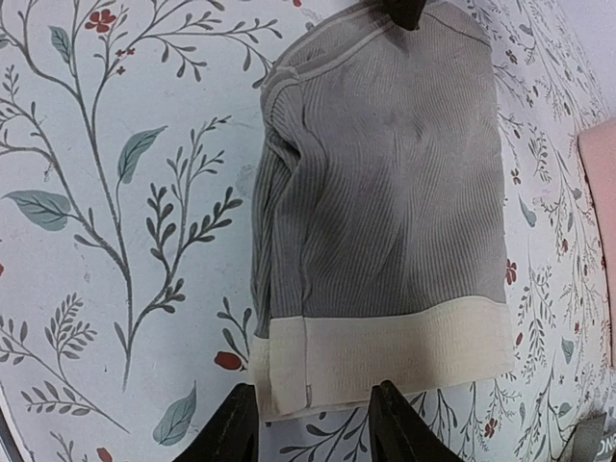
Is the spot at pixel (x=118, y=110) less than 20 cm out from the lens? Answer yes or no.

Yes

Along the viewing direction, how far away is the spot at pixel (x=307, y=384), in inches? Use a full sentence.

From the lens, the spot at pixel (x=307, y=384) is about 4.5 in away.

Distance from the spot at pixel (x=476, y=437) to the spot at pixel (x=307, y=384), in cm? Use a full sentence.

The straight-line distance between the spot at pixel (x=307, y=384) and the spot at pixel (x=476, y=437) is 13.6 cm.

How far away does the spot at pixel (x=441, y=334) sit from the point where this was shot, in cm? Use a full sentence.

From where the picture was taken, the spot at pixel (x=441, y=334) is about 12.7 cm away.

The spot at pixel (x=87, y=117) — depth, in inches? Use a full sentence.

Along the camera's viewing axis, the spot at pixel (x=87, y=117) is 4.3 in out.

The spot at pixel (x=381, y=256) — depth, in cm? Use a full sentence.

Along the camera's viewing axis, the spot at pixel (x=381, y=256) is 13.5 cm out.

